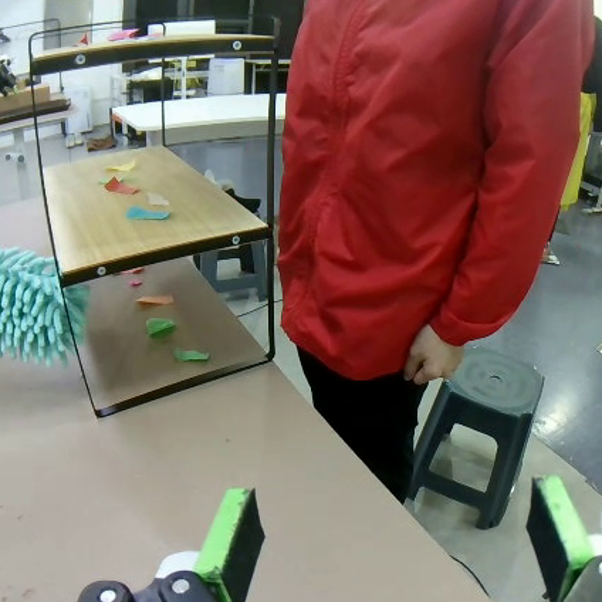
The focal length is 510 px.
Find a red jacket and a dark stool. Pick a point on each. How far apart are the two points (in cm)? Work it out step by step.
Red jacket: pixel (428, 144), depth ≈ 51.5 cm
Dark stool: pixel (491, 398), depth ≈ 126.5 cm
Gap in the image plane ≈ 42.0 cm
Depth gap = 126.5 - 51.5 = 75.0 cm
Total distance = √(gap in the image plane² + depth gap²) = √(42.0² + 75.0²) = 86.0 cm
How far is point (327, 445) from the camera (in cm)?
48.0
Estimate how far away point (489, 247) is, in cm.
54.7
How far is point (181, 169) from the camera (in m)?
0.616
